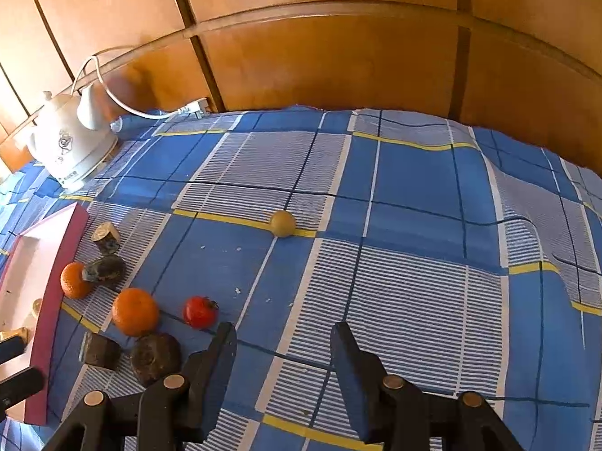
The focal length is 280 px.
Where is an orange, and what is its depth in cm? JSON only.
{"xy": [135, 311], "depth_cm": 19.6}
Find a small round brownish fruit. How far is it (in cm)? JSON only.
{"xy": [282, 223], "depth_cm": 23.7}
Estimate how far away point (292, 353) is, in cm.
18.9
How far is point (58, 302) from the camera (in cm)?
24.4
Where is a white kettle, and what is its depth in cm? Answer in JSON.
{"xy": [69, 148], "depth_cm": 34.0}
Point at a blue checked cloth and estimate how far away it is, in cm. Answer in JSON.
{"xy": [474, 258], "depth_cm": 19.8}
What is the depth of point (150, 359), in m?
0.179
